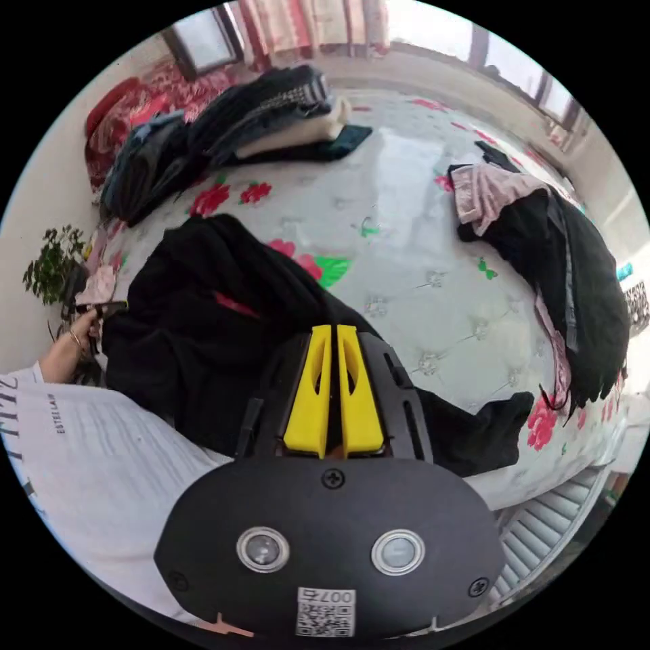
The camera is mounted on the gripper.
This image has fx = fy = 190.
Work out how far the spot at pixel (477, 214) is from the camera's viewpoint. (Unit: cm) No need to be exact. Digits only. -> 34
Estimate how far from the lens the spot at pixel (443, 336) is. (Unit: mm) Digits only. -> 384
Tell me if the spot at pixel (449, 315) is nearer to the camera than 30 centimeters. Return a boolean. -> False
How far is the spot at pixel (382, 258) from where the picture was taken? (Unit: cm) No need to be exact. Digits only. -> 43
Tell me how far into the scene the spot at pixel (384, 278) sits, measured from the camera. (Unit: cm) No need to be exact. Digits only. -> 42
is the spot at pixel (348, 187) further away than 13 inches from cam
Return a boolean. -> True
